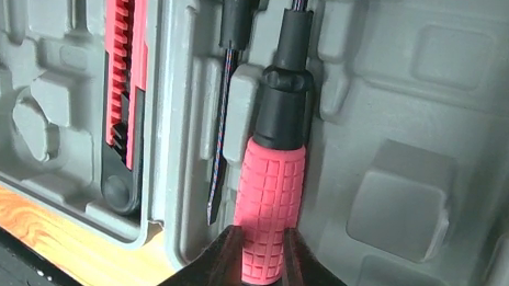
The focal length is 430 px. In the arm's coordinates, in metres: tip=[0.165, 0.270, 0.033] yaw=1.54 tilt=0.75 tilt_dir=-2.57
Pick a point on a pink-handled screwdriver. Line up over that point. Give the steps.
Pink-handled screwdriver: at (266, 207)
Going straight down, the gripper lands at: (262, 238)
Gap right in the picture ≈ 0.006 m
Gap up in the picture ≈ 0.014 m
Picture right, in the arm's axes = (cos(yaw), sin(yaw)) = (cos(1.54), sin(1.54)) = (0.031, 1.000)
Picture up, in the arm's axes = (-sin(yaw), cos(yaw)) = (-1.000, 0.031)
Move = gap right × picture right + gap up × picture up = 0.006 × (0.031, 1.000) + 0.014 × (-1.000, 0.031) = (-0.014, 0.006) m
New position = tip + move = (0.165, 0.270) + (-0.014, 0.006) = (0.151, 0.276) m
Length of the move = √((-0.014)² + 0.006²) = 0.015 m
Lined up before moving (within 0.02 m)? 0.015 < 0.02, so yes
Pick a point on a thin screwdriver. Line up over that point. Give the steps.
Thin screwdriver: at (221, 130)
Going straight down, the gripper lands at: (262, 238)
Gap right in the picture ≈ -0.014 m
Gap up in the picture ≈ 0.037 m
Picture right, in the arm's axes = (cos(yaw), sin(yaw)) = (cos(1.54), sin(1.54)) = (0.031, 1.000)
Picture up, in the arm's axes = (-sin(yaw), cos(yaw)) = (-1.000, 0.031)
Move = gap right × picture right + gap up × picture up = -0.014 × (0.031, 1.000) + 0.037 × (-1.000, 0.031) = (-0.037, -0.013) m
New position = tip + move = (0.165, 0.270) + (-0.037, -0.013) = (0.128, 0.257) m
Length of the move = √((-0.037)² + (-0.013)²) = 0.039 m
Lined up before moving (within 0.02 m)? 0.039 ≥ 0.02, so no
